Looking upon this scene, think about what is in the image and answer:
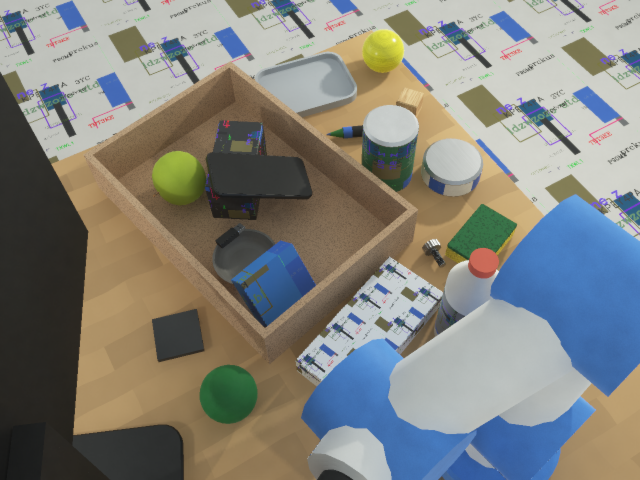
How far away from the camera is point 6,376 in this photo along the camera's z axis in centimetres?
53.3

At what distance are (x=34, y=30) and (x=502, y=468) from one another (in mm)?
1991

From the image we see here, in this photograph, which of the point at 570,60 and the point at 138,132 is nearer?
the point at 138,132

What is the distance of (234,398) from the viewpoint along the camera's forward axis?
0.77 metres

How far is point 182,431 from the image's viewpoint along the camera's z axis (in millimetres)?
810

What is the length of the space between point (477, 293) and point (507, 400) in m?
0.19

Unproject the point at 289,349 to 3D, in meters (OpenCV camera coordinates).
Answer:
(-0.038, 0.137, 0.863)

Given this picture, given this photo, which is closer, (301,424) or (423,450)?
(423,450)

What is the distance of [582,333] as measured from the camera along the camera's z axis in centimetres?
51.0

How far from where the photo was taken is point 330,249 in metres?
0.94

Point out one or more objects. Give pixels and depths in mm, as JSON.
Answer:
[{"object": "ball", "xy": [383, 51], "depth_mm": 1070}, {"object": "can", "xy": [451, 167], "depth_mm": 969}]

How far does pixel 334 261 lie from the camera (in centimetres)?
92.8

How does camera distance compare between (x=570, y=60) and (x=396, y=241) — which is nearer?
(x=396, y=241)

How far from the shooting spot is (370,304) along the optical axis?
0.86 meters

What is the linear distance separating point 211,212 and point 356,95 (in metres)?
0.31

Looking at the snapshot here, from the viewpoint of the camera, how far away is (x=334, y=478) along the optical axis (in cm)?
58.1

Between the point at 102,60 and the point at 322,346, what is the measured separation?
4.996 ft

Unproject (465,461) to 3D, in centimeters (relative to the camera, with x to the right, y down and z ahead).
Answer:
(15.8, 24.0, 75.0)
